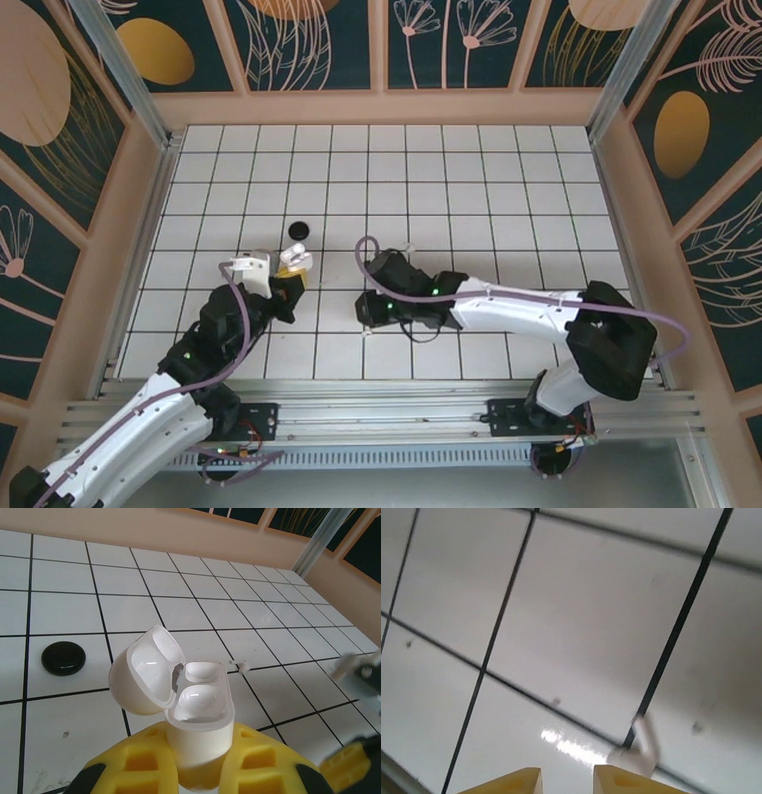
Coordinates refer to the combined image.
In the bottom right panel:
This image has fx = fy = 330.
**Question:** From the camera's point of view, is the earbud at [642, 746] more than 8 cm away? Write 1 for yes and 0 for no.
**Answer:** 1

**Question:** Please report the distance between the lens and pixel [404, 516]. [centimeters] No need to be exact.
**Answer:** 24 cm.

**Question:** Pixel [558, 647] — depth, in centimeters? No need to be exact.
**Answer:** 19 cm.

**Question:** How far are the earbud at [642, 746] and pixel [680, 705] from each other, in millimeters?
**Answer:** 28 mm.

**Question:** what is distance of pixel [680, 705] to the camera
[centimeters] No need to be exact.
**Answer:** 16 cm.

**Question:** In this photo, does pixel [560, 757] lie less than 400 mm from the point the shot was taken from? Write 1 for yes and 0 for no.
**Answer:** 1

